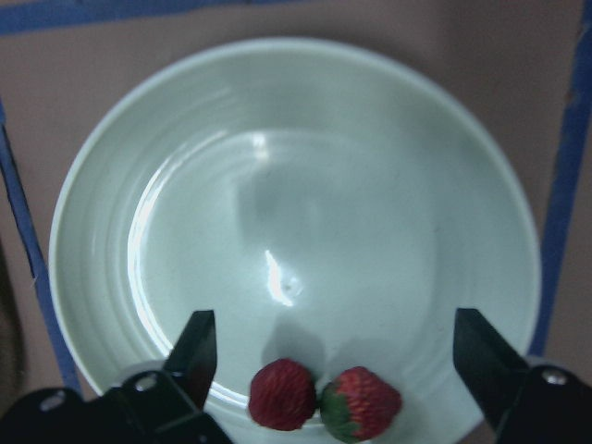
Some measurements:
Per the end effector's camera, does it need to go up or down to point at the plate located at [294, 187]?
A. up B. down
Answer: A
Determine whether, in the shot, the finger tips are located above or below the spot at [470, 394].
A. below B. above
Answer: B
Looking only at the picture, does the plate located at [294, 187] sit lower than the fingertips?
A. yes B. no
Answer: B
